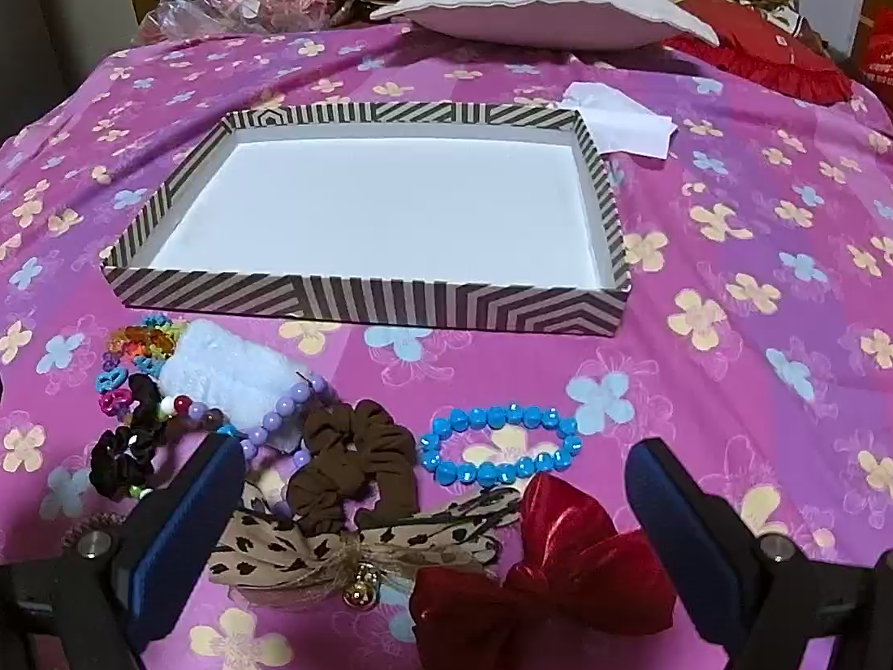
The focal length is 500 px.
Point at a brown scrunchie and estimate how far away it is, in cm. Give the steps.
Position in the image: (353, 459)
Edges: (298, 470), (416, 464)
Apparent span = sqrt((416 - 298)**2 + (470 - 464)**2) = 118 px
True span ~ 5.0 cm
Distance from the camera = focal length * true span / apparent span = 500 * 5.0 / 118 = 21.2 cm
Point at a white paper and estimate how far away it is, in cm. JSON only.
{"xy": [622, 118], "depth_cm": 41.7}
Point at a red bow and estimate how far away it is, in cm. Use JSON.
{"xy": [541, 581], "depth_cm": 16.2}
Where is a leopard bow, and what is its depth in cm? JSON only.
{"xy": [353, 546], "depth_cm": 17.9}
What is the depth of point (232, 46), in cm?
73.7
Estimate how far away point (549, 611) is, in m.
0.158
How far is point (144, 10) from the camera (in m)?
1.155
